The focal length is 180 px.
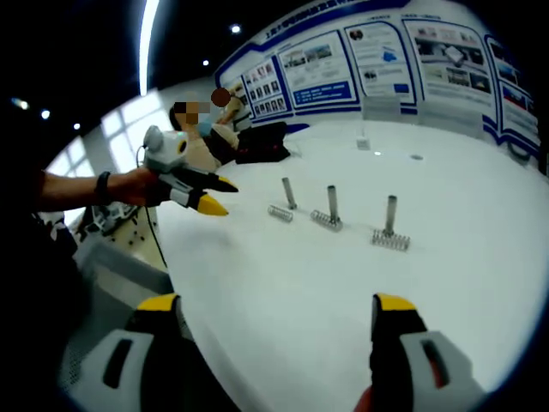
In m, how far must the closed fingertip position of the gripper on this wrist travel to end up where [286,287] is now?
0.072

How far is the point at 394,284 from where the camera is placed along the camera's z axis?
152 millimetres

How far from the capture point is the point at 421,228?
194mm

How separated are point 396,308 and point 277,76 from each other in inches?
128.87

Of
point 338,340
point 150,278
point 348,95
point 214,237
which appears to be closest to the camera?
point 338,340

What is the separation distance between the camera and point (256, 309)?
17.8cm

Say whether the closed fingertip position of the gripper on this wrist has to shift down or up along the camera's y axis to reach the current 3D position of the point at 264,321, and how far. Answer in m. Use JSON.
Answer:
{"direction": "down", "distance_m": 0.051}

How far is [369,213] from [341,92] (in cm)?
235.8

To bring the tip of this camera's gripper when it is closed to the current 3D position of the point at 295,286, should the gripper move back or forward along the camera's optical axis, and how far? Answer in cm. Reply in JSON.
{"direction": "forward", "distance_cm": 6.6}

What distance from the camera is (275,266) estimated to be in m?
0.224

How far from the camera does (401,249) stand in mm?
183

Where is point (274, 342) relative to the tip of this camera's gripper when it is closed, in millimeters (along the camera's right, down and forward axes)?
(-6, 63, 15)

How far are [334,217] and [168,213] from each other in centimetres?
48.1

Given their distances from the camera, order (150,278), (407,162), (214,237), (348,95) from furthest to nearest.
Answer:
(348,95) → (407,162) → (214,237) → (150,278)

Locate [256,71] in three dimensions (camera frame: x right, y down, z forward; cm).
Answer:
(-39.9, -262.5, 259.0)

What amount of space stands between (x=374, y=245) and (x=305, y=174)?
0.272 meters

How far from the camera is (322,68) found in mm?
1785

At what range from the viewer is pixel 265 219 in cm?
32.1

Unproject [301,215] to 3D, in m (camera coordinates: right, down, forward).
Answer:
(0.040, 0.006, 0.300)

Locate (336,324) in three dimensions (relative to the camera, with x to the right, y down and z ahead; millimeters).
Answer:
(56, 106, 140)

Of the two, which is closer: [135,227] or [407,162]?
[407,162]

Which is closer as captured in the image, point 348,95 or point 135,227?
point 348,95

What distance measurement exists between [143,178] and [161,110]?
14.609 feet

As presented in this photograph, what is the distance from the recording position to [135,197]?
0.247 m

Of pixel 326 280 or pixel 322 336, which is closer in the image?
pixel 322 336

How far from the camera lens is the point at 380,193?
289 millimetres

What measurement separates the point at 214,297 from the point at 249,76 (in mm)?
3818
